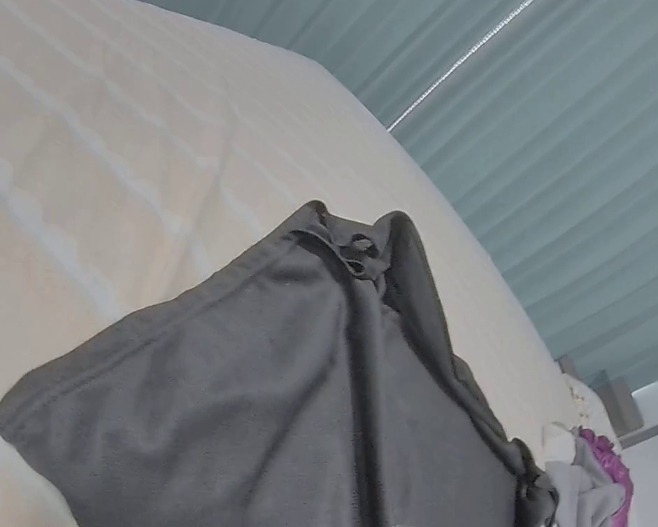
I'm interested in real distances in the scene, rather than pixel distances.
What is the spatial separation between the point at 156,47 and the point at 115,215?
1.085 feet

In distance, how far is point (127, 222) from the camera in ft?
0.607

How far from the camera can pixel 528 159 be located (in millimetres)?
1486

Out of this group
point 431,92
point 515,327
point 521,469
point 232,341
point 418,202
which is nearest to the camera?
point 232,341

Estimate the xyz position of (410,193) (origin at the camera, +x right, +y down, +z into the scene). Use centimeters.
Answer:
(17.8, -15.4, 83.0)

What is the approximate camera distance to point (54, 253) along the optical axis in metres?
0.139

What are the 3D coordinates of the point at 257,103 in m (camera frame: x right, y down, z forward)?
(-0.085, -0.215, 0.478)

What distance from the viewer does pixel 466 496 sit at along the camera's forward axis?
278mm

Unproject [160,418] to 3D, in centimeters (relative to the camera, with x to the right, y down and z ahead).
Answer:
(-6.6, 6.0, 12.4)

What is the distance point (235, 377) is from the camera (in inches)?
6.53

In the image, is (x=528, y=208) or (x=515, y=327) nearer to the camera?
(x=515, y=327)

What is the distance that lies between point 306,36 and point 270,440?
69.63 inches

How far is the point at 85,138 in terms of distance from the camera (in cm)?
20.3

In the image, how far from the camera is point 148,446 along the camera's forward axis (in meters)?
0.111

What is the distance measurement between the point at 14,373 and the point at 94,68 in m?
0.290

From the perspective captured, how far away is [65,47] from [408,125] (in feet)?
4.827

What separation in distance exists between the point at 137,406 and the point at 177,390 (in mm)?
21

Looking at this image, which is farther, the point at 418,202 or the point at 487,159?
the point at 487,159

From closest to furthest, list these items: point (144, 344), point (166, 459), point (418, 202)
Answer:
point (166, 459)
point (144, 344)
point (418, 202)

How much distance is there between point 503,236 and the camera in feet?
5.291

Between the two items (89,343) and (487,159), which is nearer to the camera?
(89,343)

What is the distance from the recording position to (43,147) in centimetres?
17.4

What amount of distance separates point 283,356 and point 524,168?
1.610 metres
